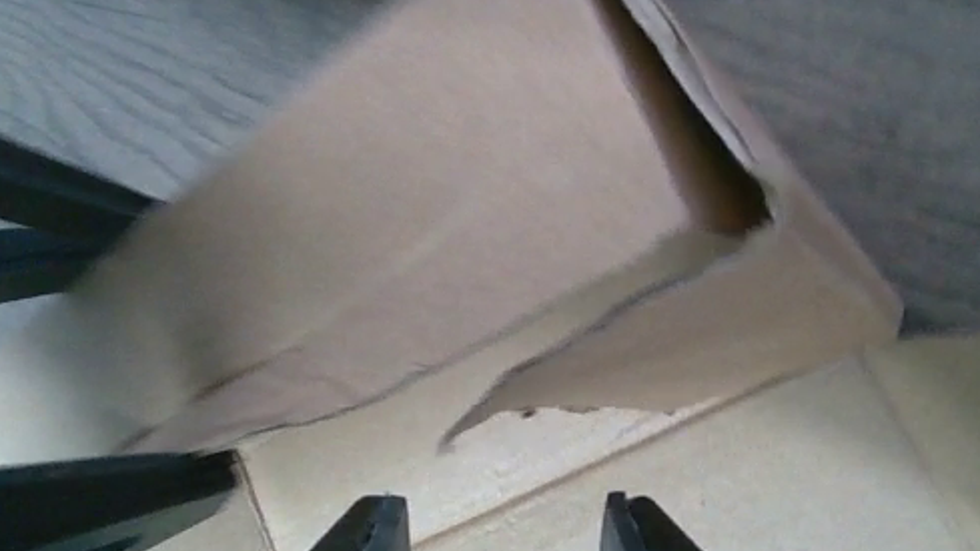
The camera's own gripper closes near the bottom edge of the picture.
[request] Aligning with the paper box at (516, 209). Lateral correction? Vertical correction?
[reply] 1 mm to the right, 38 mm up
[request] How far forward is the paper box at (516, 209), measured from the fingertips along where the gripper points?
[reply] 15 mm
